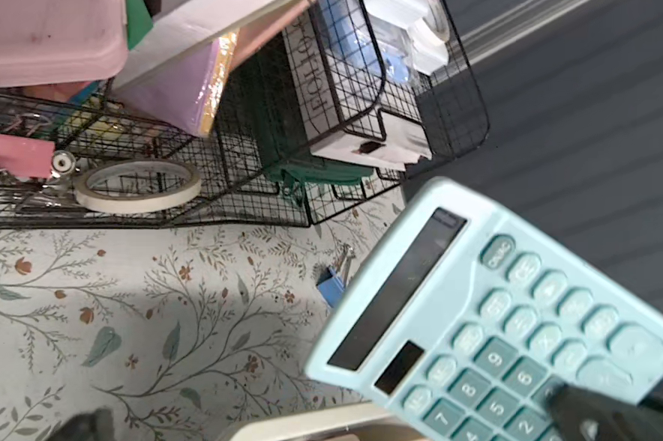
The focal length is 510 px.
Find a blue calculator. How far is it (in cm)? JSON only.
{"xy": [475, 318], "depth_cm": 22.6}
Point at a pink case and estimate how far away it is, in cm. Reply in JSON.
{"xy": [45, 16], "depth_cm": 30.3}
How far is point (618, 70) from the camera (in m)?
0.786
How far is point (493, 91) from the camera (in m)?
0.896
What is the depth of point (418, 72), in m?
0.535
